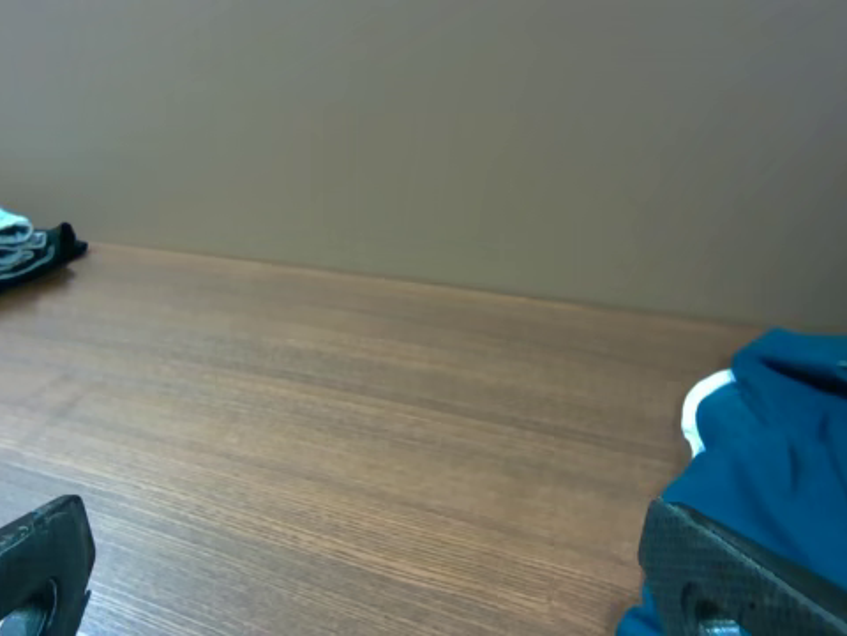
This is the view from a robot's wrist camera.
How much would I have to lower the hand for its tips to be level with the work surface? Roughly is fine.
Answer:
7 inches
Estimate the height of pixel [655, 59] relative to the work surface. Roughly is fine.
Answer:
9 inches
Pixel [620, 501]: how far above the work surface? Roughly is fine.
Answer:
0 inches
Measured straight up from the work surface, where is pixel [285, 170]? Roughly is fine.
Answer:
5 inches
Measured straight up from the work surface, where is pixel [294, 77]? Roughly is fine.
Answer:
8 inches
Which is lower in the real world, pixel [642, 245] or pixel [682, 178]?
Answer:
pixel [642, 245]
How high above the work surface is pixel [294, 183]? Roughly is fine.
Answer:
4 inches
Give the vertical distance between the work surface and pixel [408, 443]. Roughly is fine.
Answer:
0 inches
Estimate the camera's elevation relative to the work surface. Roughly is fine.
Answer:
10 inches
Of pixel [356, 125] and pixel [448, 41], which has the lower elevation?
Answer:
pixel [356, 125]
